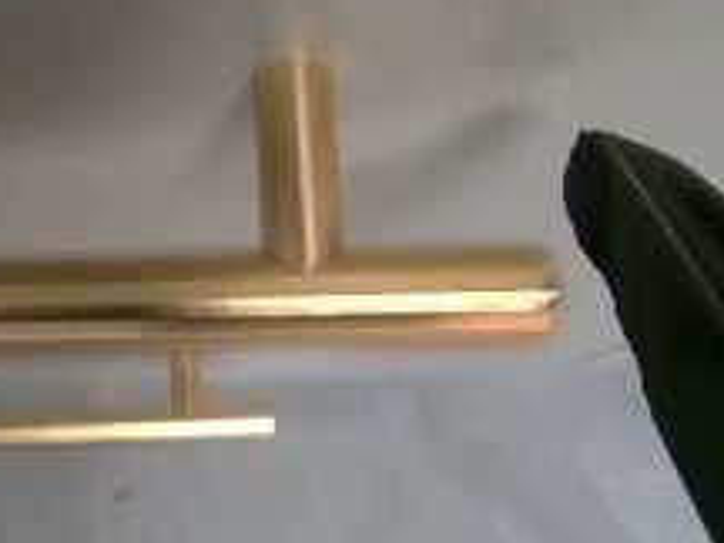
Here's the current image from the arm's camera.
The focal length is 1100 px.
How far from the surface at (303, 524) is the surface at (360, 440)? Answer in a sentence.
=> The actual distance between the surface at (360, 440) and the surface at (303, 524) is close to 4.6 cm.
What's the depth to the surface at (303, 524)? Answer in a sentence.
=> The estimated depth of the surface at (303, 524) from the camera is 50.9 cm.
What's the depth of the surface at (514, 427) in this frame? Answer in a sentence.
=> The surface at (514, 427) lies at roughly 53.6 cm from the camera.
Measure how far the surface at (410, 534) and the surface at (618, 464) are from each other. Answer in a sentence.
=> The Euclidean distance from the surface at (410, 534) to the surface at (618, 464) measures 10.0 cm.
